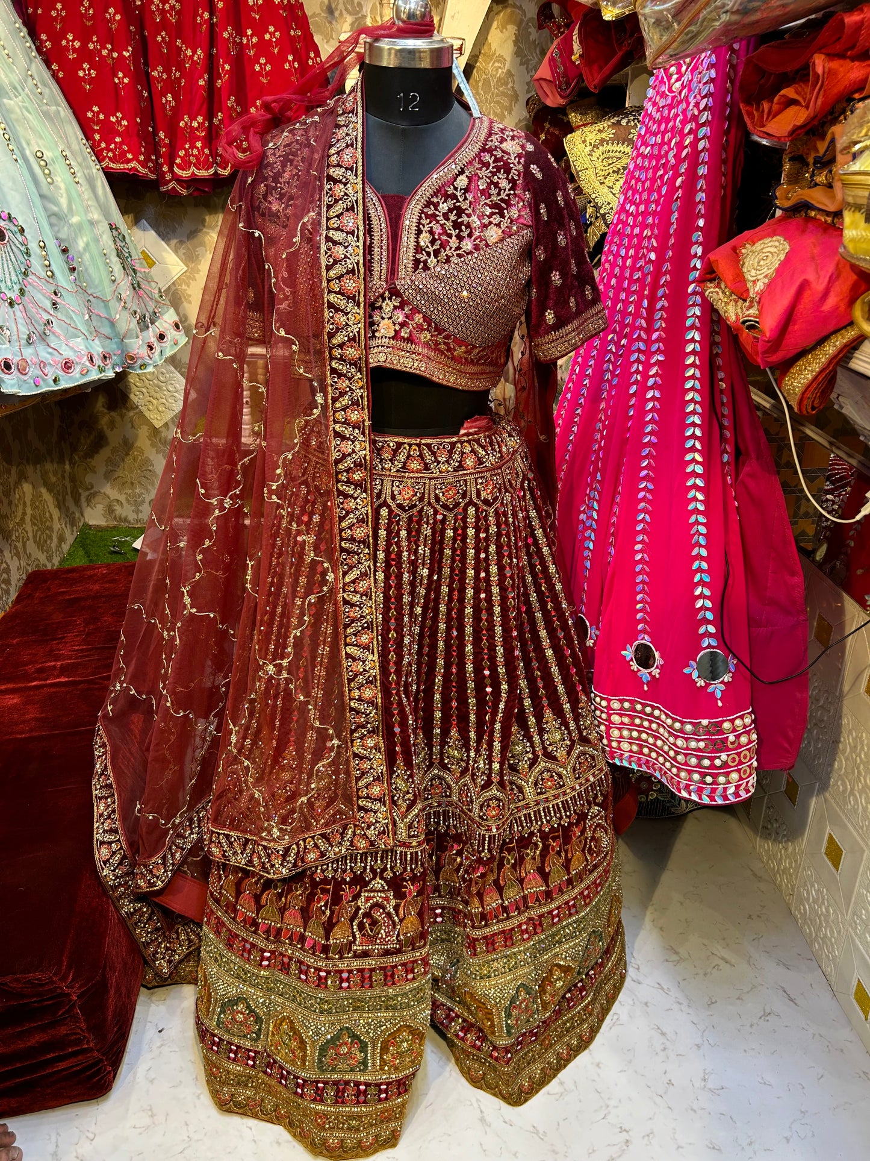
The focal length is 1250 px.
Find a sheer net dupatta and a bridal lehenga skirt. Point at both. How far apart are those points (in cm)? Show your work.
Sheer net dupatta: pixel (255, 564), depth ~ 172.4 cm
Bridal lehenga skirt: pixel (458, 826), depth ~ 182.7 cm
Offset across the image ~ 47.5 cm
Depth offset = 182.7 - 172.4 = 10.3 cm
Straight-line distance = sqrt(offset across the image**2 + depth offset**2) = sqrt(47.5**2 + 10.3**2) = 48.6 cm
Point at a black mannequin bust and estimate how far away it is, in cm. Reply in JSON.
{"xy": [401, 167], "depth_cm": 163.8}
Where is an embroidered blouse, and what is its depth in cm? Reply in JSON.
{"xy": [480, 262], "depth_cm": 162.8}
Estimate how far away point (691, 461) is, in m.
1.815
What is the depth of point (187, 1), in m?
2.518
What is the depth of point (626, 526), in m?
1.884
